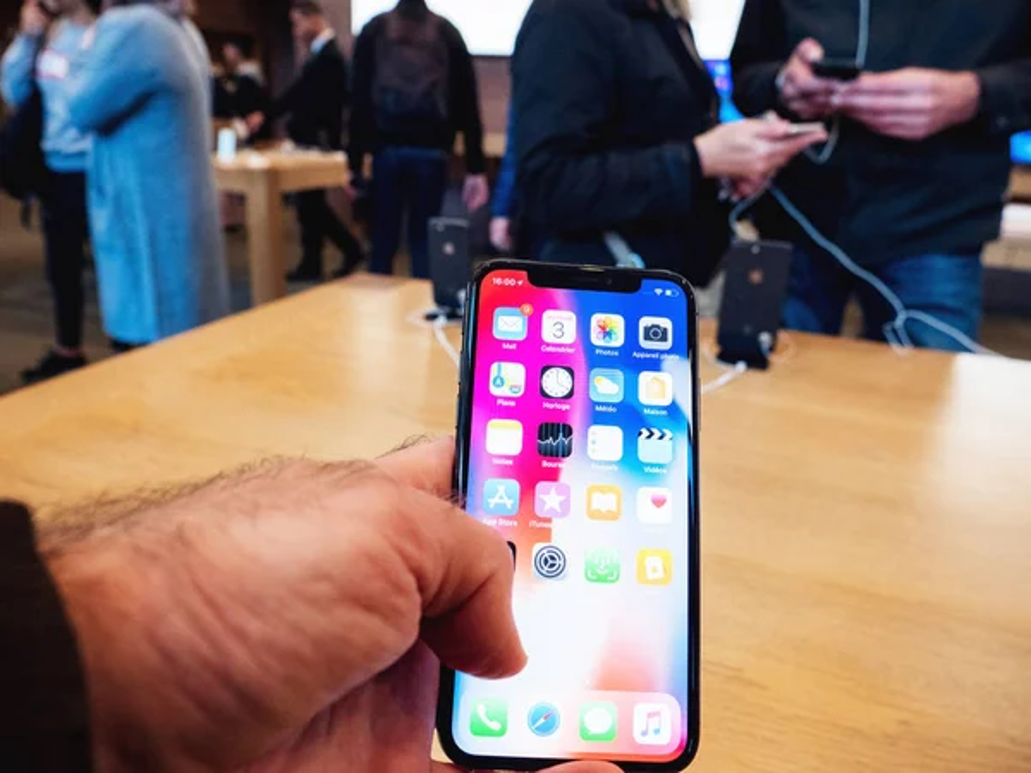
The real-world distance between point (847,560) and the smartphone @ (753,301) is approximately 0.4 metres.
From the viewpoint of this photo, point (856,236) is 1.5 metres away.
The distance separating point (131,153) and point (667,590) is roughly 1.5 metres.
